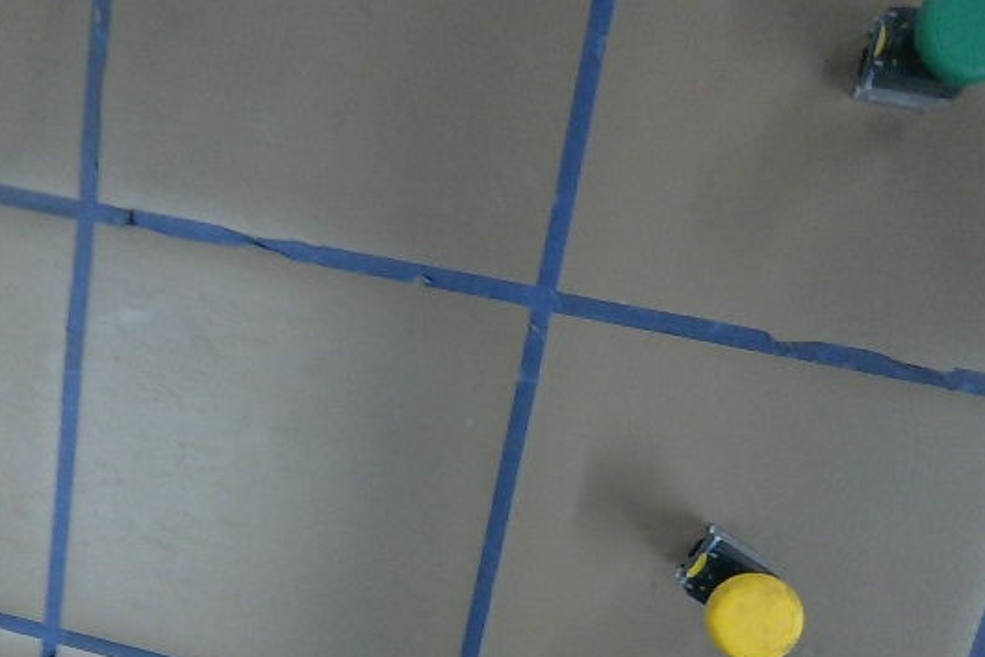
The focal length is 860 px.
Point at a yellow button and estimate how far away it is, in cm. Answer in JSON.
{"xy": [754, 611], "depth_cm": 34.6}
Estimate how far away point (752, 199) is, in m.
0.390
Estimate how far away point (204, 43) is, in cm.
41.8
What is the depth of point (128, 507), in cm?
47.6
